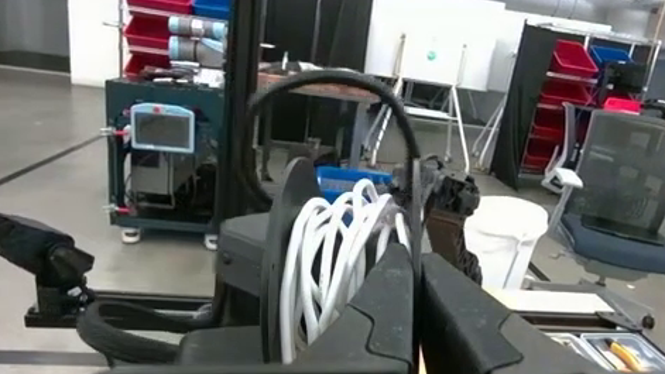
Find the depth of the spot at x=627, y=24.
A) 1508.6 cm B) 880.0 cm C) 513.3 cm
C)

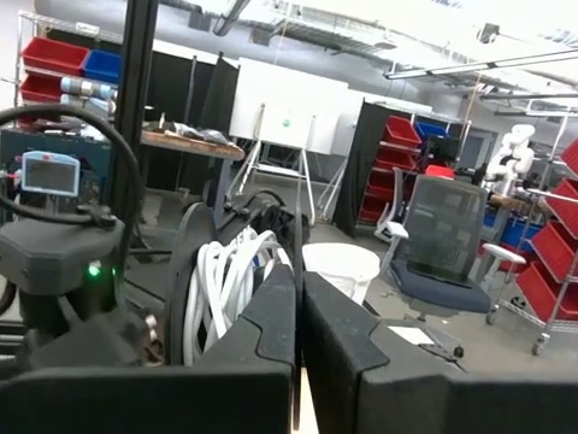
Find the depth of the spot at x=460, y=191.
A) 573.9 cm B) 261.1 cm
B)

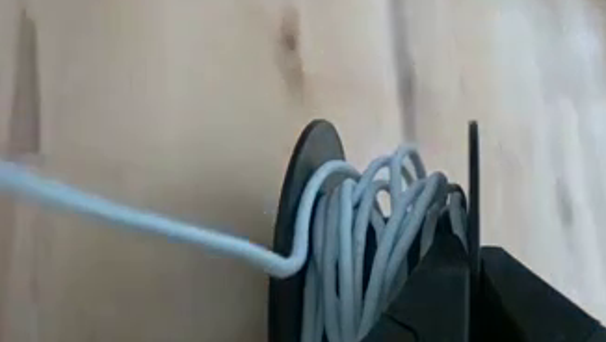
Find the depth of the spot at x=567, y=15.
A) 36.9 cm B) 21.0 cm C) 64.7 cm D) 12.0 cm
A)

